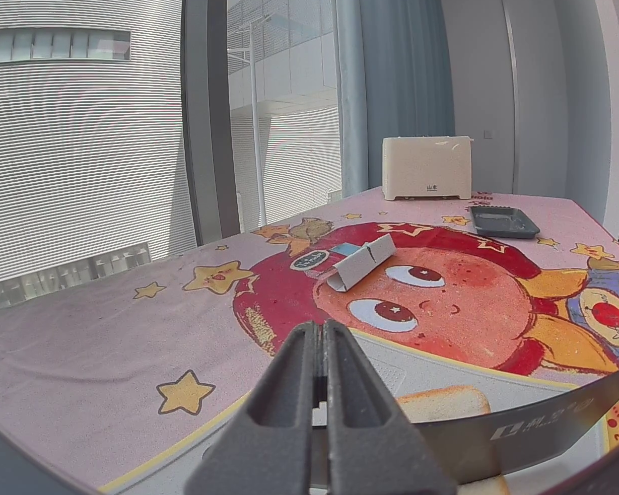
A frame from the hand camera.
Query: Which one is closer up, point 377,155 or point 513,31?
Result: point 377,155
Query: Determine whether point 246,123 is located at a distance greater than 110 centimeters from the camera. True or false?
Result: false
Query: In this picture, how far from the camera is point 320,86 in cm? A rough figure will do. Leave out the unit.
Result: 105
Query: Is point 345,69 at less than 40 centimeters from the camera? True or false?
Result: false
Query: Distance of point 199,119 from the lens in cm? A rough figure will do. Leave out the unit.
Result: 64
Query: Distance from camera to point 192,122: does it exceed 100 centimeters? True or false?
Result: false
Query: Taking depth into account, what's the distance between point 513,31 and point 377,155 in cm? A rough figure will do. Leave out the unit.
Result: 238
